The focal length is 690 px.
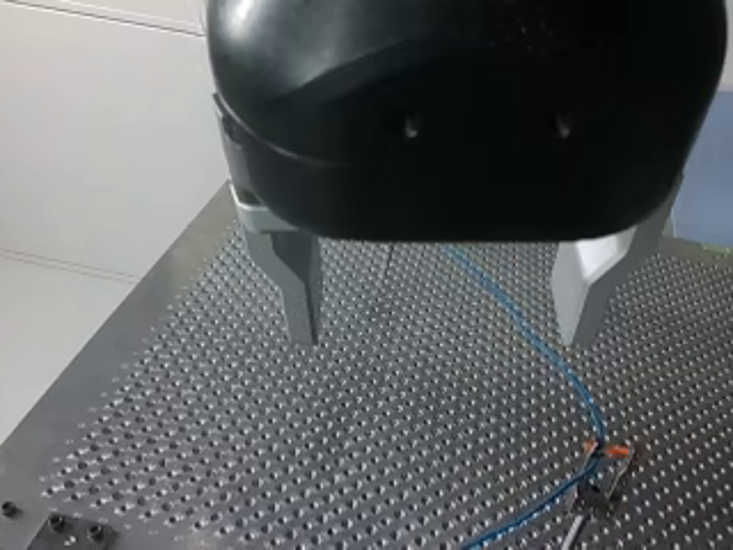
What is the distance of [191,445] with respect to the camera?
0.60 m

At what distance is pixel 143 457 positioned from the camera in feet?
1.92

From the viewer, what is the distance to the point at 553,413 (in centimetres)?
68.4

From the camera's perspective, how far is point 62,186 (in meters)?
1.75

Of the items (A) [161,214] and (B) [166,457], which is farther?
(A) [161,214]

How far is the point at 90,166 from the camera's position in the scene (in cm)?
169.9

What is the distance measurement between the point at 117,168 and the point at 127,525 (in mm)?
1303

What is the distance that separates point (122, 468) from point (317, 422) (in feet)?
0.56

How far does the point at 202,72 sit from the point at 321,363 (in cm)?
99.0

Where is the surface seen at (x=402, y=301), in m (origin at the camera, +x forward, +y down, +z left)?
(0.815, 0.031, -0.042)

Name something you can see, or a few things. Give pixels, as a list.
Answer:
- blue cable (530,338)
- post (603,486)

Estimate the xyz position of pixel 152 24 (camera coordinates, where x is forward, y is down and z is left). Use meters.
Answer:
(1.476, -0.518, 0.442)

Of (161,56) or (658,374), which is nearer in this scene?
(658,374)

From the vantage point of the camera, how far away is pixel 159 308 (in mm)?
753

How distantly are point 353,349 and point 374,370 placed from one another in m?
0.04

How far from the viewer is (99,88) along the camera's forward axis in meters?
1.58

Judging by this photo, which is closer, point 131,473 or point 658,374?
point 131,473

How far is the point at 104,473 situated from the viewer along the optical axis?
0.57 metres
